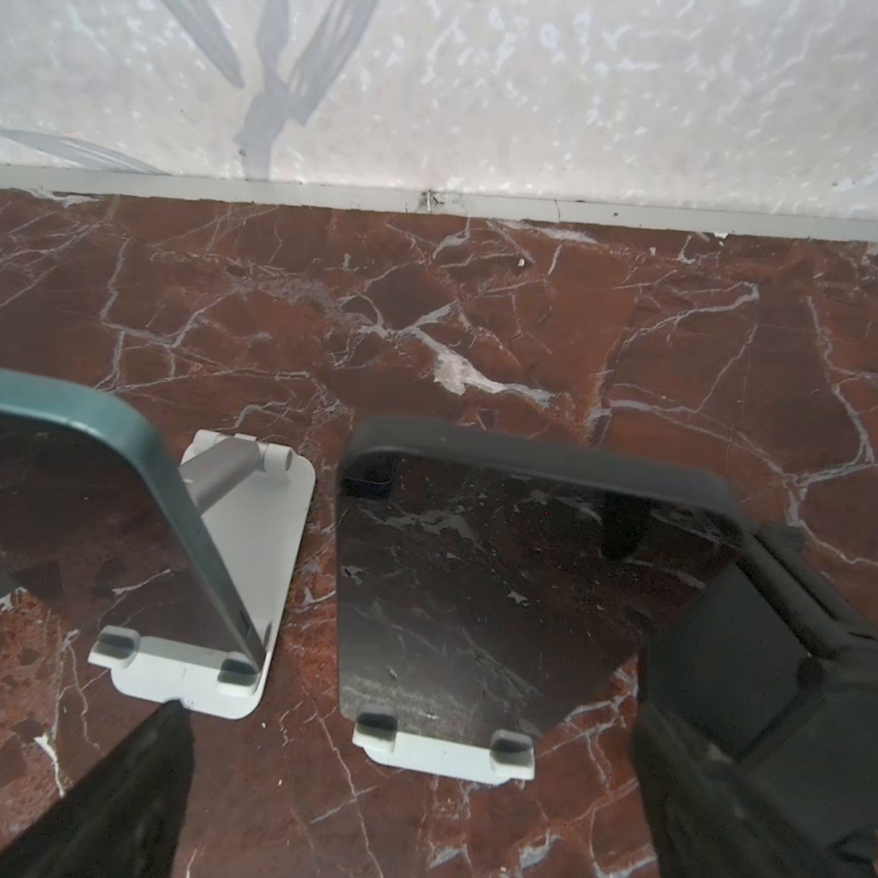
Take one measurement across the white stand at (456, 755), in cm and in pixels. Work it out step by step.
Actual size ≈ 6.8 cm
Edges: (364, 750), (534, 760)
Size in the image = √((534 - 364)² + (760 - 750)²) = 170 px
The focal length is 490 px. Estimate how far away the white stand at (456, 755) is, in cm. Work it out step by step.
Distance = focal length × actual size / size in the image = 490 × 6.8 / 170 = 19.6 cm
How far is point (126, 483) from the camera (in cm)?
9.1
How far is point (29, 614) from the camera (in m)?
0.225
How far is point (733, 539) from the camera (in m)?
0.081
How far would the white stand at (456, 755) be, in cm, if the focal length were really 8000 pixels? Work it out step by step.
Distance = focal length × actual size / size in the image = 8000 × 6.8 / 170 = 320.0 cm
